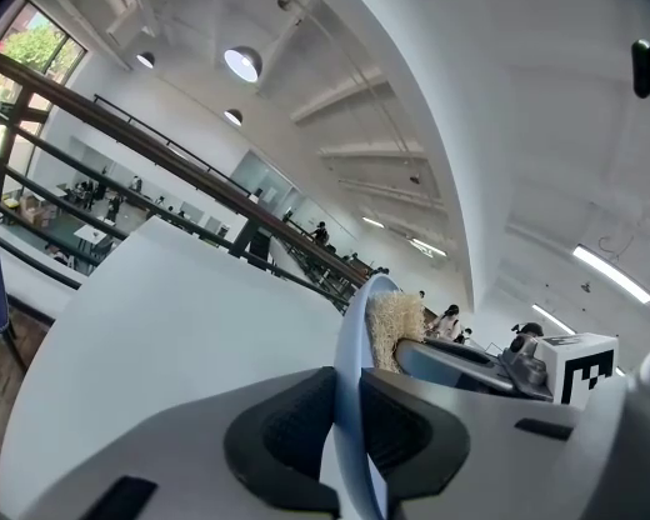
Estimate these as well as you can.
Q: I'd like the distance from the camera to the spot at pixel (x=455, y=215).
[A] 0.86 m
[B] 1.86 m
[C] 4.02 m
A: [B] 1.86 m
Q: Depth estimate for the spot at pixel (x=179, y=261), please.
[A] 0.23 m
[B] 0.49 m
A: [B] 0.49 m
Q: I need to know which of the spot at pixel (x=478, y=243) and the spot at pixel (x=415, y=153) is farther from the camera.
[A] the spot at pixel (x=478, y=243)
[B] the spot at pixel (x=415, y=153)
A: [B] the spot at pixel (x=415, y=153)
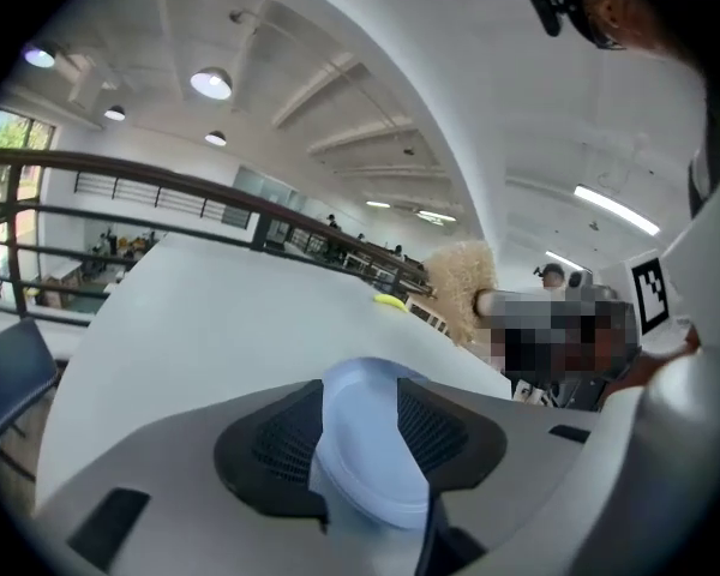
Q: I'd like the distance from the camera to the spot at pixel (x=484, y=183).
[A] 1.06 m
[B] 2.18 m
A: [B] 2.18 m
Q: Depth estimate for the spot at pixel (x=413, y=166), please.
[A] 17.92 m
[B] 37.07 m
[C] 8.66 m
[D] 4.19 m
A: [D] 4.19 m
Q: I need to know which of the spot at pixel (x=432, y=342) and the spot at pixel (x=439, y=291) is farther from the camera.
[A] the spot at pixel (x=439, y=291)
[B] the spot at pixel (x=432, y=342)
A: [B] the spot at pixel (x=432, y=342)
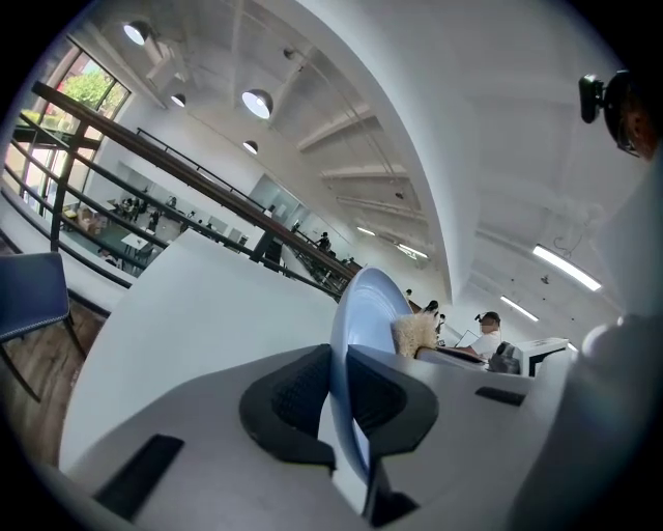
Q: I'd like the distance from the camera to the spot at pixel (x=266, y=353).
[A] 0.20 m
[B] 0.36 m
A: [B] 0.36 m
Q: Depth estimate for the spot at pixel (x=376, y=204), please.
[A] 11.09 m
[B] 16.05 m
[C] 5.30 m
[D] 7.67 m
A: [C] 5.30 m
Q: I need to know which of the spot at pixel (x=254, y=215) and the spot at pixel (x=388, y=226) is farther from the camera.
[A] the spot at pixel (x=388, y=226)
[B] the spot at pixel (x=254, y=215)
A: [A] the spot at pixel (x=388, y=226)
